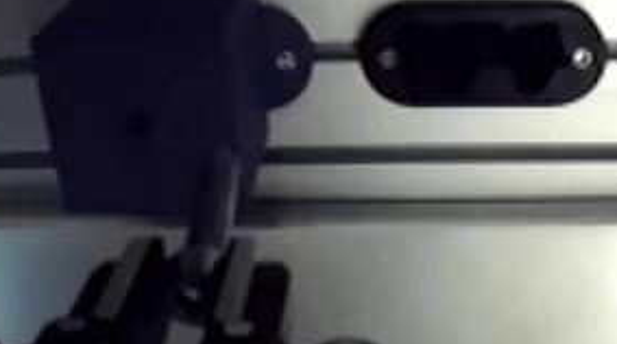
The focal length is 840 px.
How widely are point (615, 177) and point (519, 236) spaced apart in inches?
2.10

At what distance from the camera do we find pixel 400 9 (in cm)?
33.9

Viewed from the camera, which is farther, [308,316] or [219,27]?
[308,316]

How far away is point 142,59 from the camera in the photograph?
292 mm

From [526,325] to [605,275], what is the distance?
48mm

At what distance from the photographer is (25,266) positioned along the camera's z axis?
419mm

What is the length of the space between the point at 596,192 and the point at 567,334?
0.08 meters

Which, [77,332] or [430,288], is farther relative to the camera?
[430,288]

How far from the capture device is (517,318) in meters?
0.40

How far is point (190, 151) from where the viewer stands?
1.008 ft

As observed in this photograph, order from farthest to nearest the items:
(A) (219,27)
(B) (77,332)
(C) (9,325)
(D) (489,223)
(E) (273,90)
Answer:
(C) (9,325) > (D) (489,223) > (E) (273,90) > (A) (219,27) > (B) (77,332)

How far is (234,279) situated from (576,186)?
0.26 m

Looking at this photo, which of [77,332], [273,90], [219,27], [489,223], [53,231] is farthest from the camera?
[53,231]

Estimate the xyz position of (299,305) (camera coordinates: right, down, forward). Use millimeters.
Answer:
(-4, 67, 414)

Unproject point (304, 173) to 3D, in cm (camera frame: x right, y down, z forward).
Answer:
(-0.2, 0.1, 38.7)

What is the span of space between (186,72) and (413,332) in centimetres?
19.2

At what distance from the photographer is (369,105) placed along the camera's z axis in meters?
0.37

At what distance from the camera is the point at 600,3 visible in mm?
333

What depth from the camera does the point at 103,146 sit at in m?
0.31

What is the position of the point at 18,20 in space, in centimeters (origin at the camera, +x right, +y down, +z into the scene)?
(-13.3, -6.9, 36.2)

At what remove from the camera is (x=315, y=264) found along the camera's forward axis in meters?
0.40

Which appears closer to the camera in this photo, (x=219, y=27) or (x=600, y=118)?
(x=219, y=27)

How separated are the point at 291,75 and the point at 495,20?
0.09 m
